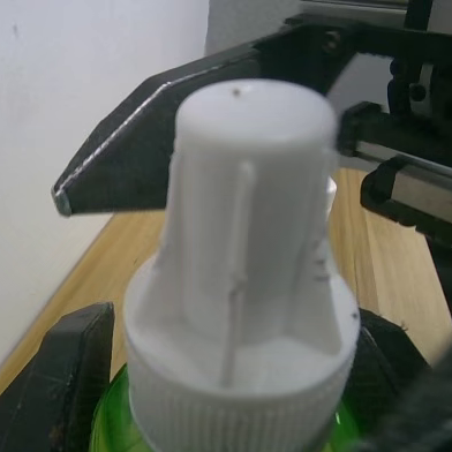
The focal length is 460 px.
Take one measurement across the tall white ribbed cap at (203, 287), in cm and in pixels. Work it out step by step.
Real size: about 2.9 cm
Edge pixels: (127, 294), (341, 277)
Size in the image = sqrt((341 - 127)^2 + (294 - 277)^2) = 215 px
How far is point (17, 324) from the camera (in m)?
0.311
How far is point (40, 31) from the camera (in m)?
0.261
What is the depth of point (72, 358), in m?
0.071
